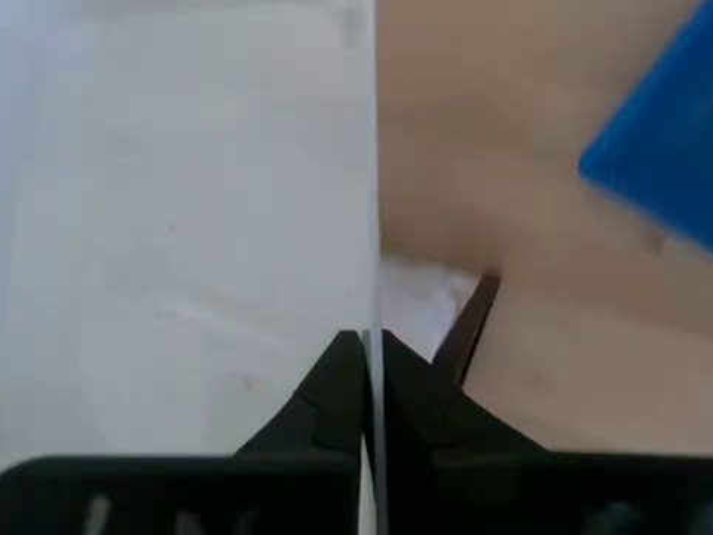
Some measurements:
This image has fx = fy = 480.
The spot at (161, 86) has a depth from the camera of 0.230 metres.
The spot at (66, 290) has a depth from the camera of 0.221 metres.
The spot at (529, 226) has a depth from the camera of 0.346 metres.
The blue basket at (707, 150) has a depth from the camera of 0.298 metres.
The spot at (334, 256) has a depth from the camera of 0.221 metres.
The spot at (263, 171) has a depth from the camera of 0.225 metres.
